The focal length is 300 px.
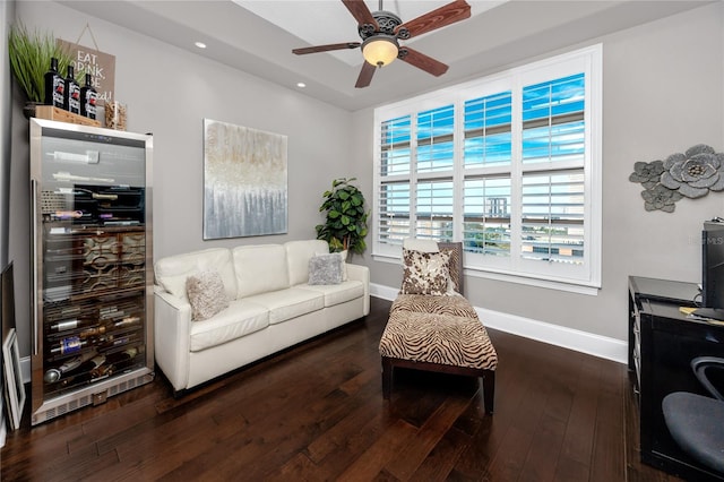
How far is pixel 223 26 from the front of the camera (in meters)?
2.95

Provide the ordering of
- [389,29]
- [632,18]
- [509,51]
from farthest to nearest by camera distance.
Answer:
[509,51] > [632,18] > [389,29]

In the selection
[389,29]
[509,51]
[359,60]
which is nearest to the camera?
[389,29]

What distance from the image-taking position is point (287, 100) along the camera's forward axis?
4.12m

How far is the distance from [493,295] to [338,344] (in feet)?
6.32

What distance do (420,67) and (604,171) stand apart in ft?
6.64

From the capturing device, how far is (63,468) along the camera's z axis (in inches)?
63.9

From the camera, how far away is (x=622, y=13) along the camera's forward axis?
2518 mm

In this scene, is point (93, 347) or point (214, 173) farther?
point (214, 173)

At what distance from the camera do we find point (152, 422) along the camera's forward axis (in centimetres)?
200

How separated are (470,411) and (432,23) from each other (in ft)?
8.72

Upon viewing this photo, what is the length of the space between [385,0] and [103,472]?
4.15 meters

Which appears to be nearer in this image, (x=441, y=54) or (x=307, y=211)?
(x=441, y=54)

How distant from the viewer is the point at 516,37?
292 centimetres

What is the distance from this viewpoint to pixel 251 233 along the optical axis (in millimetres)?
3795

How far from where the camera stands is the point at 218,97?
3418 mm

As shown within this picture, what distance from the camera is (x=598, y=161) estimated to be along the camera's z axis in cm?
290

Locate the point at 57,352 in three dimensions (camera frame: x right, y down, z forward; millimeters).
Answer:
(-2130, 779, 2115)

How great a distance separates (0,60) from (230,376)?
8.44 ft

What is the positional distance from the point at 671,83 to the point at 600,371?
101 inches

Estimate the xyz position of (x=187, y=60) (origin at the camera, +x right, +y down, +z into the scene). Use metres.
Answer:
(-1.82, -1.88, 3.15)

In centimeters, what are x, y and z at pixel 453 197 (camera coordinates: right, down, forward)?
(118, -56, 391)

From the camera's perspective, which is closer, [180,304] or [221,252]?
[180,304]
